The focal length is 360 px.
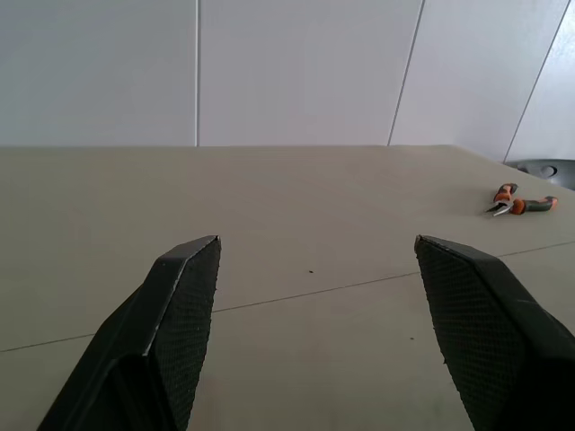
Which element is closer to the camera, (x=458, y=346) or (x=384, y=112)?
(x=458, y=346)

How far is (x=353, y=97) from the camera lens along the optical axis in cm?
63.0

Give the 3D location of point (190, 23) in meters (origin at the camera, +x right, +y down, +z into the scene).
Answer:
(-0.132, -0.263, 0.482)

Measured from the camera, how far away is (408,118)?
701 mm

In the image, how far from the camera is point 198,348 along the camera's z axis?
81 mm

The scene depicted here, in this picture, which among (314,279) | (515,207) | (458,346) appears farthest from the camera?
(515,207)

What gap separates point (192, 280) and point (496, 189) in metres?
0.57

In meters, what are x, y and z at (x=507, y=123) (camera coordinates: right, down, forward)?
(0.514, -0.213, 0.814)

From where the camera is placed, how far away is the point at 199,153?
535 mm

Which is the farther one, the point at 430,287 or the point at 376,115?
the point at 376,115

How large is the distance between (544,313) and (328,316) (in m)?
0.19

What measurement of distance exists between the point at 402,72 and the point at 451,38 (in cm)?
12.0

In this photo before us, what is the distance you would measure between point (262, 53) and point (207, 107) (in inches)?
4.63

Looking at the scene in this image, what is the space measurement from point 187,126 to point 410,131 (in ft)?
1.45

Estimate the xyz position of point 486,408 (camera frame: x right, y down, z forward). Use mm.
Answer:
(39, 38, 68)

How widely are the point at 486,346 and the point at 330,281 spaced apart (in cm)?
21.3

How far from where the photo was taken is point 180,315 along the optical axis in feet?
0.23

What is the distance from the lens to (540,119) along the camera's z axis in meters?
0.85

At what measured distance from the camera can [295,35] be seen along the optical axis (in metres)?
0.54

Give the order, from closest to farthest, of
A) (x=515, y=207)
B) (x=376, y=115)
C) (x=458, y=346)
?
(x=458, y=346) < (x=515, y=207) < (x=376, y=115)

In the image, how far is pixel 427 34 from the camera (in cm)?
63.3

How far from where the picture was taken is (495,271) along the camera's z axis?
2.87 inches
